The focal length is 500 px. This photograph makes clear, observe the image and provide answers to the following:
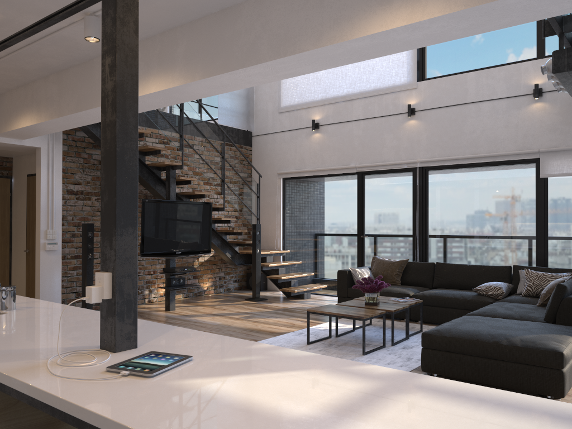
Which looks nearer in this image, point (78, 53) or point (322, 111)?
point (78, 53)

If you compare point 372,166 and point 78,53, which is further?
point 372,166

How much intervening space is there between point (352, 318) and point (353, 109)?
4381 mm

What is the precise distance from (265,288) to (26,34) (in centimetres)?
696

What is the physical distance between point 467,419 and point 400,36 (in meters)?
2.15

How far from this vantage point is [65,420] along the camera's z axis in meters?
1.35

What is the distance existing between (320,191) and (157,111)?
3.15 m

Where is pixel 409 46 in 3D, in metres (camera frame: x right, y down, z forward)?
(0.72, -1.02, 2.88)

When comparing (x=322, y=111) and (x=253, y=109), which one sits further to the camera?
(x=253, y=109)

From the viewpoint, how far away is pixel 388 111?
24.9 ft

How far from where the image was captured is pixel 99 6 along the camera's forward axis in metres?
3.37

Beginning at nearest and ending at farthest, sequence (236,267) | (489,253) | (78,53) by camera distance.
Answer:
1. (78,53)
2. (489,253)
3. (236,267)

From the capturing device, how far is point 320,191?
8.44m

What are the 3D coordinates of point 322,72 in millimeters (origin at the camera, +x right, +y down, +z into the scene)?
(607, -2516, 8350)

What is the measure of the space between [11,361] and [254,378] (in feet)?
2.85

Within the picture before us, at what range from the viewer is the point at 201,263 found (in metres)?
8.33

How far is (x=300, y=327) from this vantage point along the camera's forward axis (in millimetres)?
5761

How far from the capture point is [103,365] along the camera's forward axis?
1.67m

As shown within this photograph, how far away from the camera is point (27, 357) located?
5.79 ft

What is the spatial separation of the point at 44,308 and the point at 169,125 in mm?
4216

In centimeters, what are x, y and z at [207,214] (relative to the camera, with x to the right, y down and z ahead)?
(-113, -11, 715)

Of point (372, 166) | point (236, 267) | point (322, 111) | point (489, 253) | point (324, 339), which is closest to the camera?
point (324, 339)

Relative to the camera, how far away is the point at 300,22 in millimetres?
2998
